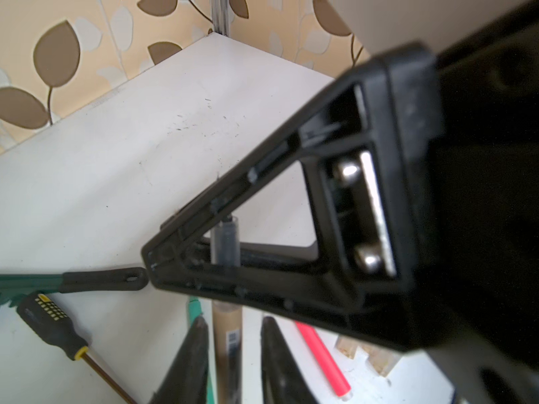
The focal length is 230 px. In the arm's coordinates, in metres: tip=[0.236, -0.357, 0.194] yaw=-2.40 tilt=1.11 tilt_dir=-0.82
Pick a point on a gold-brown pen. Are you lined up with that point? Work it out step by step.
Gold-brown pen: pixel (228, 336)
Spot straight below the gripper: (234, 332)
Gap right in the image ≈ -0.001 m
Gap up in the image ≈ -0.003 m
Image right, in the arm's axes = (cos(yaw), sin(yaw)) = (cos(-2.40), sin(-2.40)) = (-0.737, -0.675)
Image up, in the arm's axes = (-sin(yaw), cos(yaw)) = (0.675, -0.737)
Move = gap right × image right + gap up × image up = -0.001 × (-0.737, -0.675) + (-0.003) × (0.675, -0.737) = (-0.001, 0.003) m
New position = tip + move = (0.236, -0.357) + (-0.001, 0.003) = (0.235, -0.354) m
Distance to move = √((-0.001)² + 0.003²) = 0.003 m
Lined up (within 0.02 m)? 0.003 < 0.02, so yes
